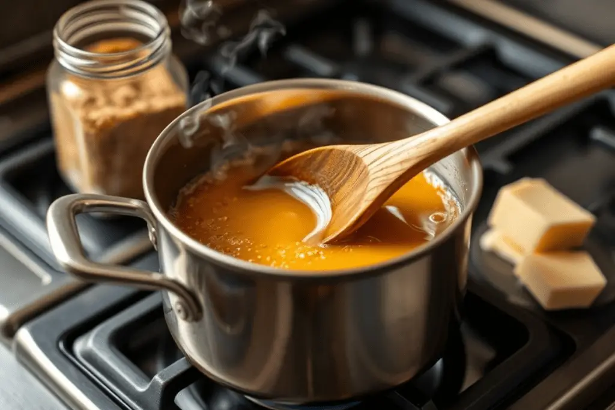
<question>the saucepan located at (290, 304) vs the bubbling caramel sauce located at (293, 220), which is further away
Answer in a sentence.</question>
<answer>In this photo, of the saucepan located at (290, 304) and the bubbling caramel sauce located at (293, 220), the more distant one is the bubbling caramel sauce.</answer>
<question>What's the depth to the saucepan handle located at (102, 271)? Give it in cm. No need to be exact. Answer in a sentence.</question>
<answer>The range from the camera to the saucepan handle located at (102, 271) is 59 cm.</answer>
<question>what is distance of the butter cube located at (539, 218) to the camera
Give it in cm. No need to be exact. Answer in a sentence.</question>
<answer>Along the camera's viewing axis, the butter cube located at (539, 218) is 72 cm out.</answer>
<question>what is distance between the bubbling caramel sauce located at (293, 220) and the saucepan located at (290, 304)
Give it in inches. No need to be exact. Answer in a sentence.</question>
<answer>A straight line from the bubbling caramel sauce located at (293, 220) to the saucepan located at (290, 304) would be 4 in long.</answer>
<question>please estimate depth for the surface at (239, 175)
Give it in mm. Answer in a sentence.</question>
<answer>From the viewpoint of this photo, the surface at (239, 175) is 716 mm away.</answer>
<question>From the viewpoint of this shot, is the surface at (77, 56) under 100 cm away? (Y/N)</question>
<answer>Y</answer>
